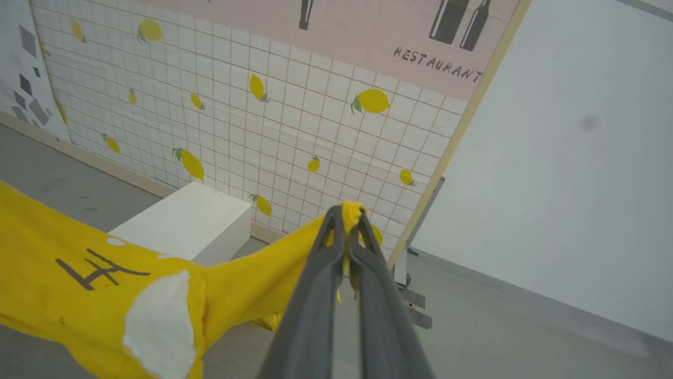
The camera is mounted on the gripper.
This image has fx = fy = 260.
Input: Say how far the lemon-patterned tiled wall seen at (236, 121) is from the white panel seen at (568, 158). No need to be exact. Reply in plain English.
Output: From the lemon-patterned tiled wall seen at (236, 121) to the white panel seen at (568, 158) it is 87 cm.
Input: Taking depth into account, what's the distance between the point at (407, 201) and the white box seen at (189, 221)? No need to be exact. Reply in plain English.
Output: The direct distance between the point at (407, 201) and the white box seen at (189, 221) works out to 58 cm.
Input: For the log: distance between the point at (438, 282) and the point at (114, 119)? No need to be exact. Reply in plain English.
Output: A straight line from the point at (438, 282) to the point at (114, 119) would be 120 cm long.
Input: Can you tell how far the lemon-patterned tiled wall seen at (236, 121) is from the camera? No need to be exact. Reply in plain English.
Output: The distance between the lens and the lemon-patterned tiled wall seen at (236, 121) is 68 cm.
